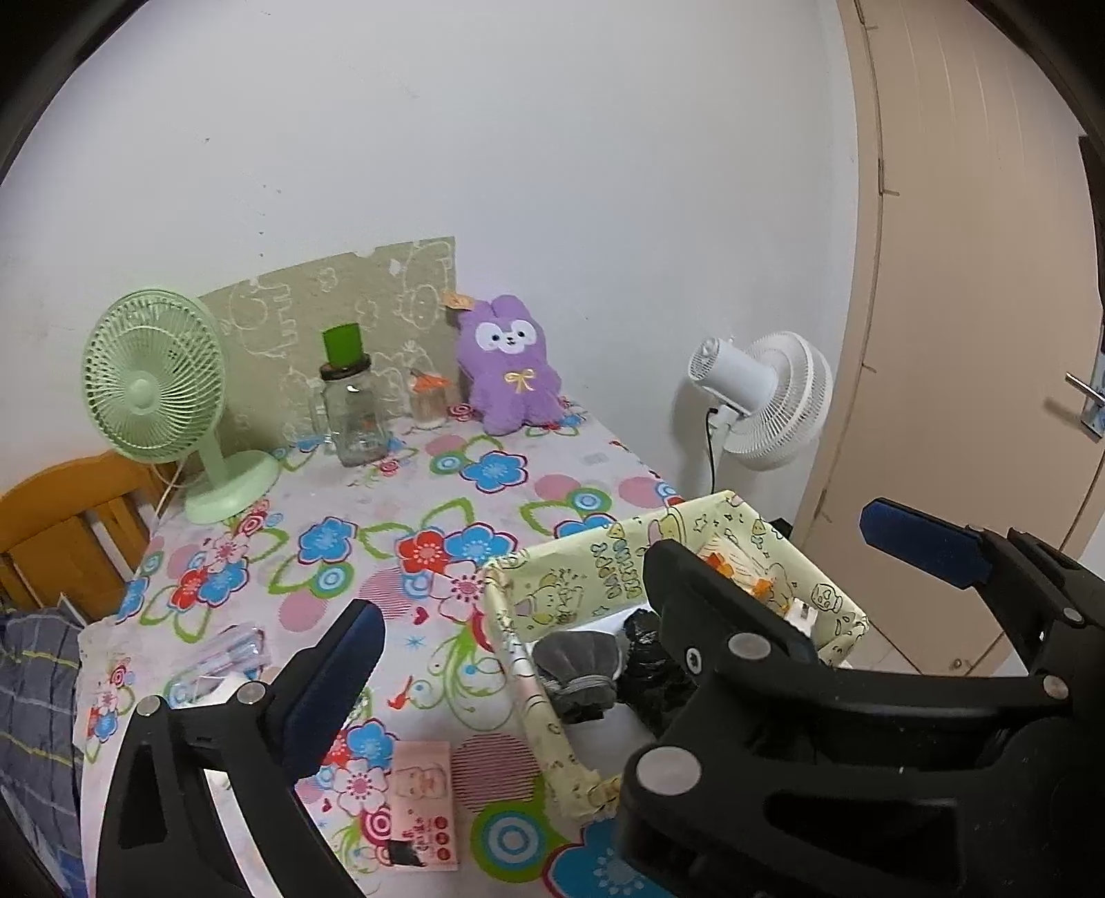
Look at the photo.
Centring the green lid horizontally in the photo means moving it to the right.
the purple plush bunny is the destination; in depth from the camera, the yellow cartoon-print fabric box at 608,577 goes farther
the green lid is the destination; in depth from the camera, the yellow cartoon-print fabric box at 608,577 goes farther
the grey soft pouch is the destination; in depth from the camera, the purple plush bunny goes closer
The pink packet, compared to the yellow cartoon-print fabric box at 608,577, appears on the left side in the image.
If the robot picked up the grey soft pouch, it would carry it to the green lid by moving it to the left in the frame.
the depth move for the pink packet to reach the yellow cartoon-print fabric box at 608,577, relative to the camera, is farther
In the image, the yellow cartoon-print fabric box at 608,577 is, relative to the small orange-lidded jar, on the right.
